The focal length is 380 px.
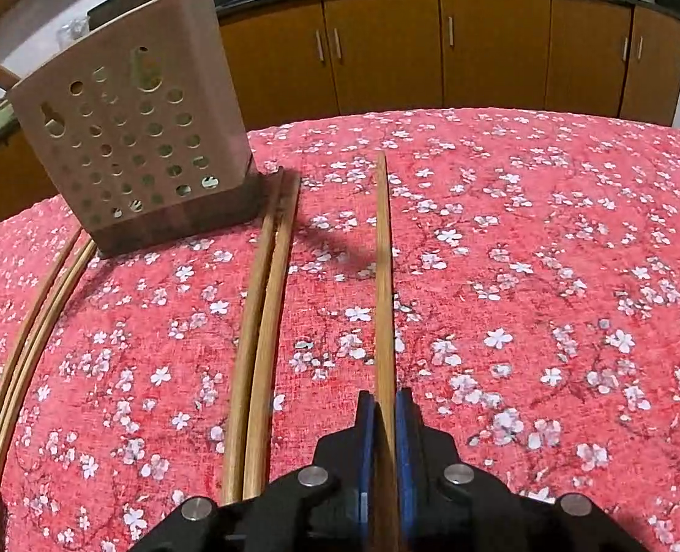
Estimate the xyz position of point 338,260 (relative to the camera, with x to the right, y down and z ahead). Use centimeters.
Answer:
(-0.1, -0.8, 18.8)

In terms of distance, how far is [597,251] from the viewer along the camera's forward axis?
0.536ft

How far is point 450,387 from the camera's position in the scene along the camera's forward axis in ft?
0.421

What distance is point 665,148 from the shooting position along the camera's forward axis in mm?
241

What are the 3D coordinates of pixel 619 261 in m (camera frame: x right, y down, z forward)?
(0.143, -0.011, 0.156)

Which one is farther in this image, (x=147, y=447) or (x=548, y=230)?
(x=548, y=230)

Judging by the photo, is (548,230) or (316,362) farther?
(548,230)

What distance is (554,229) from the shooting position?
18.0 centimetres

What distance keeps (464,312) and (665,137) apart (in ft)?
1.105

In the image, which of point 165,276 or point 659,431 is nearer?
point 659,431

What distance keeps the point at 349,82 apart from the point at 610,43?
3.436ft

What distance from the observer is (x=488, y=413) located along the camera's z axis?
0.118 metres

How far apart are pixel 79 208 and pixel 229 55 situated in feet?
3.836

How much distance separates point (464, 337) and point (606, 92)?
64.10 inches

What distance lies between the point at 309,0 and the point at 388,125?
3.453 feet

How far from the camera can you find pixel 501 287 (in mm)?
157

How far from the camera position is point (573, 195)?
0.200 m

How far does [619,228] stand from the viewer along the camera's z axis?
17.3 cm

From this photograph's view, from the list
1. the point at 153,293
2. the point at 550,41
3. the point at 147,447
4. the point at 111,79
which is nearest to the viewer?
the point at 147,447

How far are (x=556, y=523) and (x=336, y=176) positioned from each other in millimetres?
230

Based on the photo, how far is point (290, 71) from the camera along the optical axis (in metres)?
1.167

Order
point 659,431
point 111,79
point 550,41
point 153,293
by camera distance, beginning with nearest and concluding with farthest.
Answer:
point 659,431 < point 111,79 < point 153,293 < point 550,41

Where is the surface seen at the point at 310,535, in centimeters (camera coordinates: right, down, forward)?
(-0.7, 5.0, 6.1)
